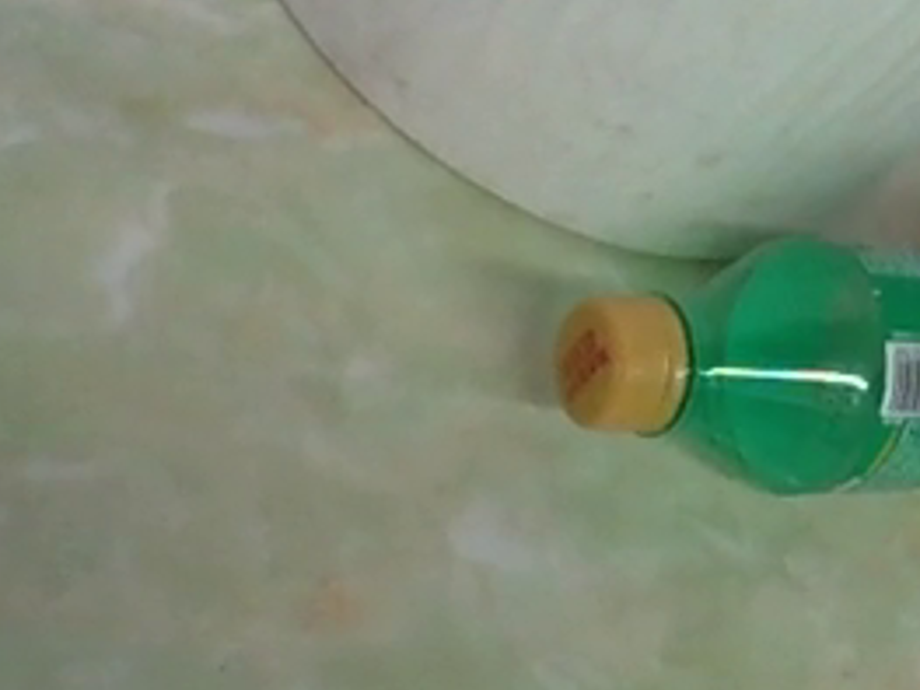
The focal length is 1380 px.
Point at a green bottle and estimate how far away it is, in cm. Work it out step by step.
Position in the image: (820, 369)
Endpoints: (834, 246), (834, 488)
Apparent size = 488 - 246 = 242 px
True size ~ 5.6 cm
Depth = focal length * true size / apparent size = 1380 * 5.6 / 242 = 31.9 cm
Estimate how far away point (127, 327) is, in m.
0.291
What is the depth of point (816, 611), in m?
0.348
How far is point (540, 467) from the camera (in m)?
0.326
